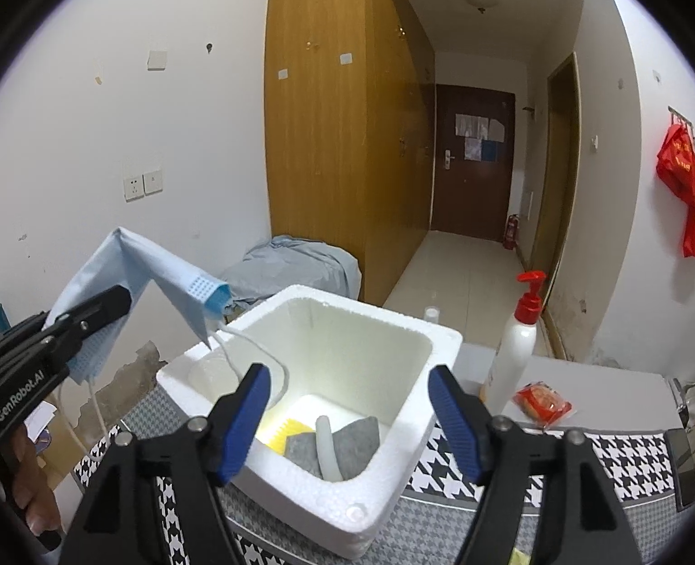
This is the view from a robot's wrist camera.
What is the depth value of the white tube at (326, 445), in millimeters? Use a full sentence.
The camera sees the white tube at (326, 445) at a depth of 243 millimeters.
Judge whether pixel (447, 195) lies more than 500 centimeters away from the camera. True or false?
false
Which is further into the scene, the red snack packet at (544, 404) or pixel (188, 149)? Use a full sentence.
Comparing how far the red snack packet at (544, 404) and pixel (188, 149) are from the camera, the farther is pixel (188, 149).
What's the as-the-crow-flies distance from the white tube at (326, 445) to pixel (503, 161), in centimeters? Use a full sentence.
Pixel (503, 161) lies at a distance from the white tube at (326, 445) of about 377.0 centimeters.
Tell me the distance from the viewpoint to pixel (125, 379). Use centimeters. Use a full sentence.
Measured from the camera, pixel (125, 379) is 81.7 centimeters away.
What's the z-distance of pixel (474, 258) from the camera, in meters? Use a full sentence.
In this image, the depth of pixel (474, 258) is roughly 2.819 meters.
